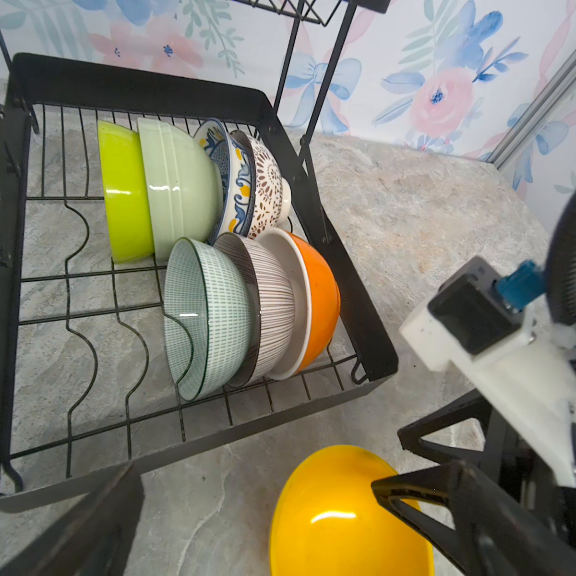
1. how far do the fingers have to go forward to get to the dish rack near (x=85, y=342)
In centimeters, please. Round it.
16 cm
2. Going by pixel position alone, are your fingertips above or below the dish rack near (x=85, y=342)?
below
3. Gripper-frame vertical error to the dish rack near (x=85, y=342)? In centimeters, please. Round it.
down: 6 cm
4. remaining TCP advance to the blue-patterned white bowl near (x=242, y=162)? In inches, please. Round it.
9 in
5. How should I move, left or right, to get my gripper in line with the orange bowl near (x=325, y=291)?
right
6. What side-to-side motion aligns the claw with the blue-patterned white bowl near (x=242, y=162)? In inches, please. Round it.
left: 2 in
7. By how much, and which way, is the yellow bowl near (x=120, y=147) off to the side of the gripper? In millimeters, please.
left: 129 mm
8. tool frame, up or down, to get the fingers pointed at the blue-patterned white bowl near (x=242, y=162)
up
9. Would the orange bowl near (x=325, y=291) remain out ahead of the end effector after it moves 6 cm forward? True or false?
true
